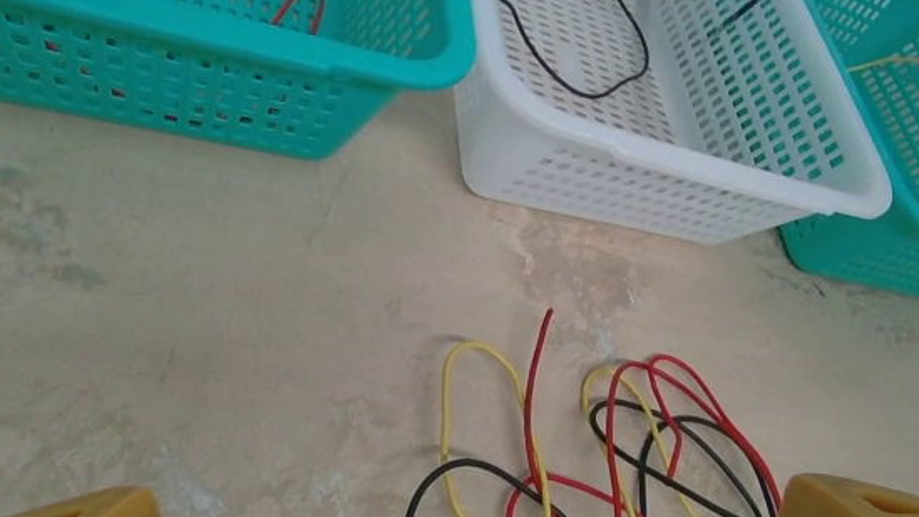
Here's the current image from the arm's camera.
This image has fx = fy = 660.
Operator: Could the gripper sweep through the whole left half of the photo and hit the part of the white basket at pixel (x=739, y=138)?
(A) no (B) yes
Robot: A
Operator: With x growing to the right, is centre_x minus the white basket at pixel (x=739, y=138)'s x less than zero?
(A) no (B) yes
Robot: B
